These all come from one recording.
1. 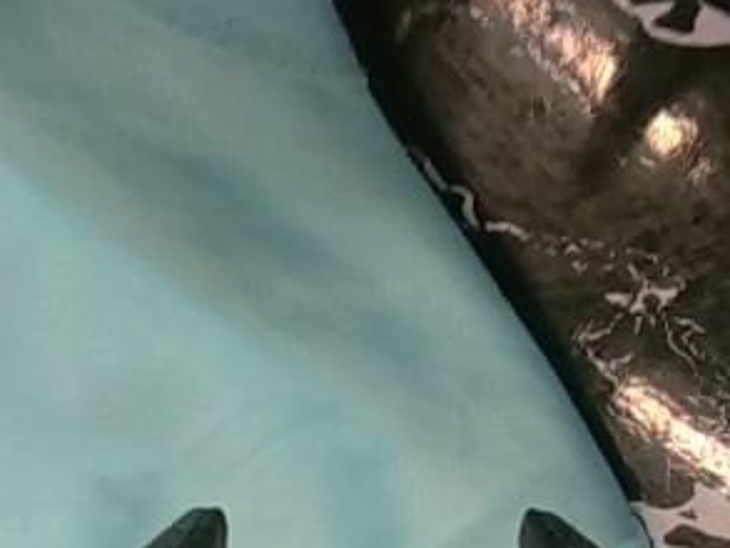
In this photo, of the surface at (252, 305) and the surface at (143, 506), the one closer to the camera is the surface at (252, 305).
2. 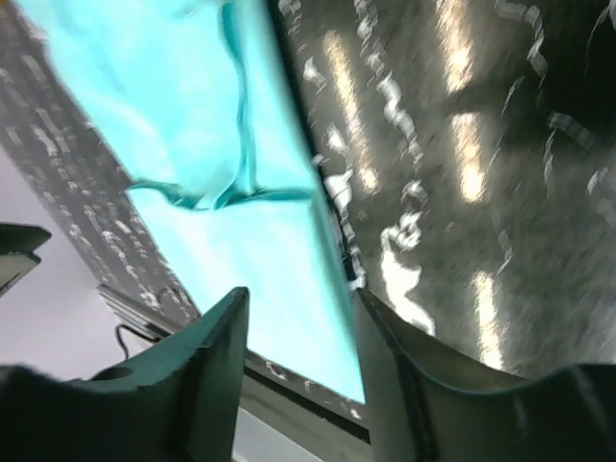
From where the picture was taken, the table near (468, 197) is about 0.175 metres away.
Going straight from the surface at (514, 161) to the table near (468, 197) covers 0.026 metres.
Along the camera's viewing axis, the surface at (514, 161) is 0.155 metres out.
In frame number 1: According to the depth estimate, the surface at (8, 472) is 0.265 metres from the camera.
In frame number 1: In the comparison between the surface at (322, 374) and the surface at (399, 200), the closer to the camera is the surface at (399, 200).
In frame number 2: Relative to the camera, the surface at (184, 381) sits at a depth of 0.069 metres.
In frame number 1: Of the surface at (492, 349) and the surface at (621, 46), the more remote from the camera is the surface at (492, 349).
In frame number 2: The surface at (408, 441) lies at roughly 0.070 metres from the camera.
